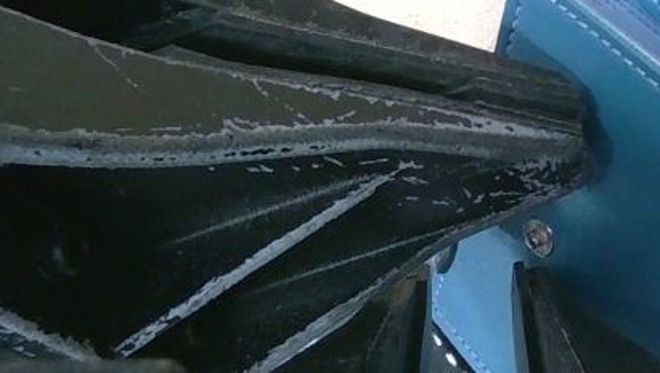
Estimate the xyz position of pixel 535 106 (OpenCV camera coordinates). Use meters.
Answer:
(0.034, -0.013, 0.111)

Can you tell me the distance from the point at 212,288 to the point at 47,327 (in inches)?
0.84

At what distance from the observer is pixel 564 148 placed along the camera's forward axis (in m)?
0.110

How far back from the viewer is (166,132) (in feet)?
0.272

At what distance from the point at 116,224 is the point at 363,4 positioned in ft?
0.480

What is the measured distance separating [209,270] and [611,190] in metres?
0.068

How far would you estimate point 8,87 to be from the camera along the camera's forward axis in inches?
3.03

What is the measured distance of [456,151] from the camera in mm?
104

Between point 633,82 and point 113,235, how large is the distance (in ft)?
0.273

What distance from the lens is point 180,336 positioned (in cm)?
12.0

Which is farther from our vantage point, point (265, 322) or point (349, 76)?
point (265, 322)

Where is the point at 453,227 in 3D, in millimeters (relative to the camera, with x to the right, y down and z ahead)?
(21, 7, 119)

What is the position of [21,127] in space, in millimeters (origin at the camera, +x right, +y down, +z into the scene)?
(-29, -6, 75)

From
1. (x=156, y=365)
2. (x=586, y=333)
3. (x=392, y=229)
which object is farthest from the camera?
(x=392, y=229)

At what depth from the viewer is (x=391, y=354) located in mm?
96

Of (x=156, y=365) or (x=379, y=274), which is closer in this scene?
(x=156, y=365)

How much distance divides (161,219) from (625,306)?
83 millimetres

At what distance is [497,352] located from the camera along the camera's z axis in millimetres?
165

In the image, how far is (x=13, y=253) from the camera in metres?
0.098

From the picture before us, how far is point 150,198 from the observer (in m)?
0.105

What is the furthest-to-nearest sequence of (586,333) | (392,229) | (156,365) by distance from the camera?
(392,229) > (586,333) > (156,365)

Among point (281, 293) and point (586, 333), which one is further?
point (281, 293)

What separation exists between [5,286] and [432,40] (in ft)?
0.216
